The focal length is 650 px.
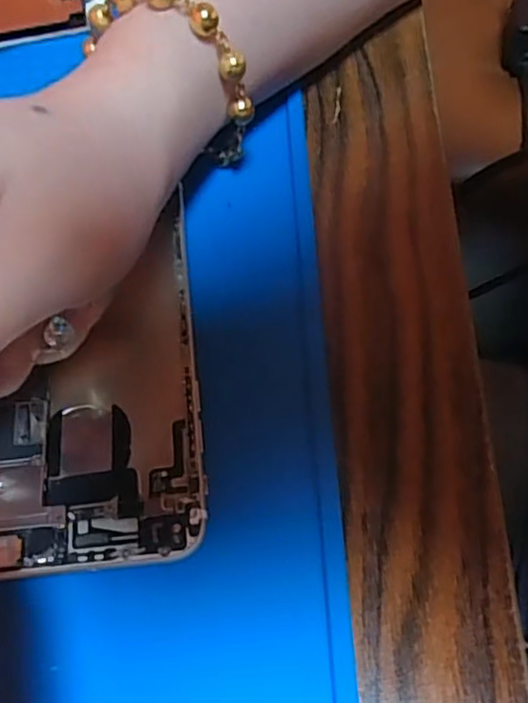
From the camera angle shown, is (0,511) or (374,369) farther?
(374,369)

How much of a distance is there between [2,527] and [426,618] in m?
0.112

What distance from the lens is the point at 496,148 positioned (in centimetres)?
73.8

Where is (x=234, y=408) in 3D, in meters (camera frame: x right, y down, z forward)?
(-0.009, 0.018, 0.186)

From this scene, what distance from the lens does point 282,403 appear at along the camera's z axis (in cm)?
18.8

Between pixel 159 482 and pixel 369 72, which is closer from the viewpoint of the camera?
pixel 159 482

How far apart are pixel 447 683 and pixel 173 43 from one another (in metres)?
0.183

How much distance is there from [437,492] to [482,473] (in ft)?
0.045

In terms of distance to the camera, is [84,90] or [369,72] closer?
[84,90]

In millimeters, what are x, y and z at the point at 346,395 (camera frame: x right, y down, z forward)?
(24, 14, 191)

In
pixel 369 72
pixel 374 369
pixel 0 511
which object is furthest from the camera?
pixel 369 72

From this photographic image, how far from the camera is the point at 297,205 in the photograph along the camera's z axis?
0.750ft

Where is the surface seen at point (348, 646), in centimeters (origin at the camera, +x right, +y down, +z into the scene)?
(2.1, 7.4, 15.7)

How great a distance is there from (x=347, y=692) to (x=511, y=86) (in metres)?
0.716

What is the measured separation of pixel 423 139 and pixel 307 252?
0.207 ft

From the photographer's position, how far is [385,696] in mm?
150

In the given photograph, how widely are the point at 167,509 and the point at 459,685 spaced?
0.084 m

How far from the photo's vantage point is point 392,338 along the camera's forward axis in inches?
7.87

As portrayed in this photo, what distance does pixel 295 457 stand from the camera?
180 mm

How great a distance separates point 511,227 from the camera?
47.8cm

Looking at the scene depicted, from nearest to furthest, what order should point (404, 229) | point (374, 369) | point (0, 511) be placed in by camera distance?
point (0, 511) < point (374, 369) < point (404, 229)

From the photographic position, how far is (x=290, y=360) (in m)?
0.195

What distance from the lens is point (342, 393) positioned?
19.1 cm
